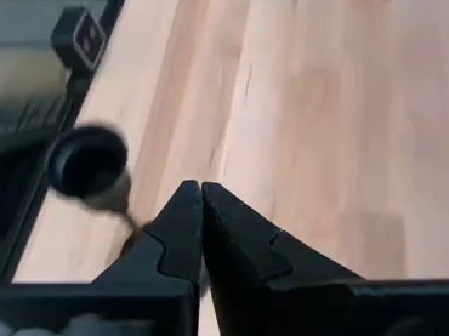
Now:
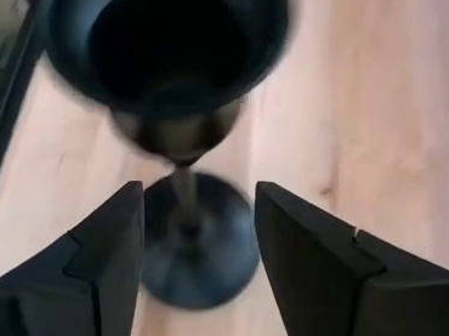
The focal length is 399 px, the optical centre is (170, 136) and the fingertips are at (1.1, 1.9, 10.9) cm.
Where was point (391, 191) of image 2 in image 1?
[310, 239]
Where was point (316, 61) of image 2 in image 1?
[265, 139]
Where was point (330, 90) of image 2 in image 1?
[274, 162]
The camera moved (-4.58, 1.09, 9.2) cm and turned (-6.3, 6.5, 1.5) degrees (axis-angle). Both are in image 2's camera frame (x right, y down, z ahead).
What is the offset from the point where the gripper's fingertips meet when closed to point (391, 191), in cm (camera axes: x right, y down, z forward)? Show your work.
In image 1: (310, 239)
Lens distortion: small
Corrected for the turn = (310, 239) rotated by (6.3, -6.5, -1.5) degrees = (260, 188)
Shift in x = 260 - 391 = -131 px
Pixels from centre = 260 - 170 = 90 px
Depth = (focal length · move right - pixels from centre · move ahead) / shift = (399 · (-4.58) - 90 · 9.2) / (-131) = (-1827.42 - 828) / (-131) = -2655.42 / (-131) = 20.3 cm
Right of the camera ≈ 11.4 cm
Down from the camera ≈ 2.8 cm
From the fingertips = (right, down, depth) - fingertips = (11.4, 2.8, 20.3) - (1.1, 1.9, 10.9) = (10.3, 0.9, 9.4) cm
Between the fingers? no
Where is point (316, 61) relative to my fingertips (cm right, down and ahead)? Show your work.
In image 1: (265, 139)
Lens distortion: small
Corrected for the turn = (265, 139) rotated by (6.3, -6.5, -1.5) degrees = (218, 93)
Shift in x = 218 - 316 = -98 px
Pixels from centre = 218 - 170 = 48 px
Depth = (focal length · move right - pixels from centre · move ahead) / shift = (399 · (-4.58) - 48 · 9.2) / (-98) = (-1827.42 - 441.6) / (-98) = -2269.02 / (-98) = 23.2 cm
Right of the camera = (x - centre x) · depth / focal length = (316 - 170) · 23.2 / 399 = 8.5 cm
Down from the camera = (y - centre y) · depth / focal length = (61 - 136) · 23.2 / 399 = -4.4 cm
From the fingertips = (right, down, depth) - fingertips = (8.5, -4.4, 23.2) - (1.1, 1.9, 10.9) = (7.4, -6.3, 12.3) cm
Between the fingers? no
